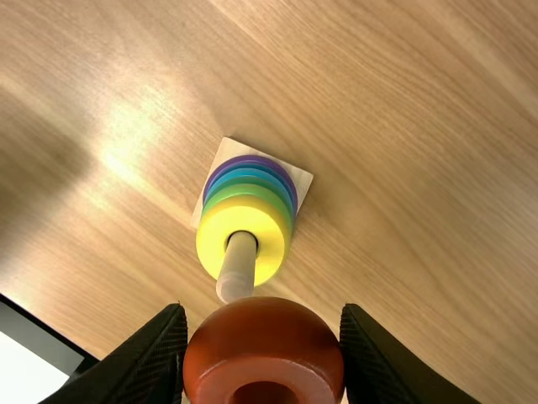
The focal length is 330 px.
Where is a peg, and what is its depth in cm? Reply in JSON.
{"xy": [239, 269], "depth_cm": 12.8}
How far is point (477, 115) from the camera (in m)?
0.286
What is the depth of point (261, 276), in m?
0.176
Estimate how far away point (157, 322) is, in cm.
7.9
